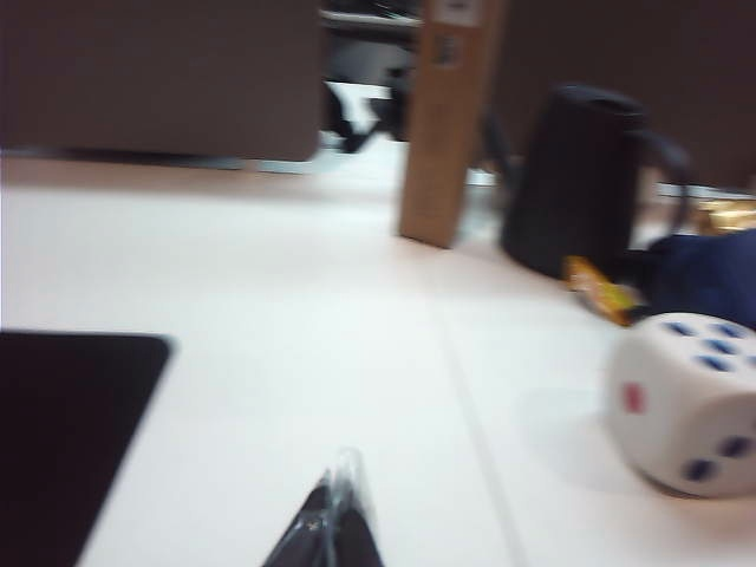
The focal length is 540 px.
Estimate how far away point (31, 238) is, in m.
0.52
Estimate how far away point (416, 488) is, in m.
0.30
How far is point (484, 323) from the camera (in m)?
0.47
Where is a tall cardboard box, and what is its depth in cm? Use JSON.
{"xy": [461, 34], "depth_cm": 49.2}
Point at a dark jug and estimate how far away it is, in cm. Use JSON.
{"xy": [573, 201], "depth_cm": 52.7}
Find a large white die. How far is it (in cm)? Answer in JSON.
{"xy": [680, 377], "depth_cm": 29.6}
